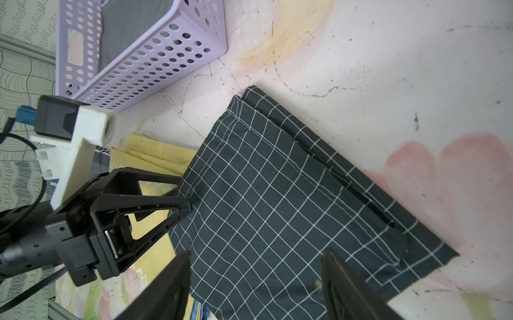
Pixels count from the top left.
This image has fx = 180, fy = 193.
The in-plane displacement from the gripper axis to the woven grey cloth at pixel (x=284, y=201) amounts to 0.029 m right and 0.029 m down.
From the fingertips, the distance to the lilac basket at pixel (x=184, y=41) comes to 0.214 m.
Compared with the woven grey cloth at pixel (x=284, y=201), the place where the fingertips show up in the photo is lower.
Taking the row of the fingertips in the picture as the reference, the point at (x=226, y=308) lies below it.
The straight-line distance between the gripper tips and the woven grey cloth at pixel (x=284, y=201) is 0.089 m.
